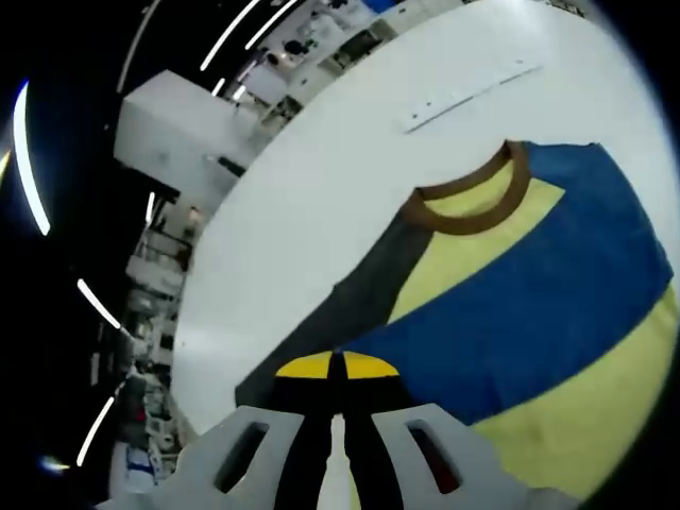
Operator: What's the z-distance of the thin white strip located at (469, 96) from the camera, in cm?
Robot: 22.4 cm
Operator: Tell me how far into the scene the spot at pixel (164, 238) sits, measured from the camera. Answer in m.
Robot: 4.603 m
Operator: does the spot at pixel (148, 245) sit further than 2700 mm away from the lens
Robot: yes
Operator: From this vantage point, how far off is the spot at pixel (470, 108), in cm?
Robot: 21.9 cm
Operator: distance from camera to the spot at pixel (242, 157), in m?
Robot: 2.320 m
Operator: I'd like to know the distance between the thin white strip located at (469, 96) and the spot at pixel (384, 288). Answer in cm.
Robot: 30.1 cm
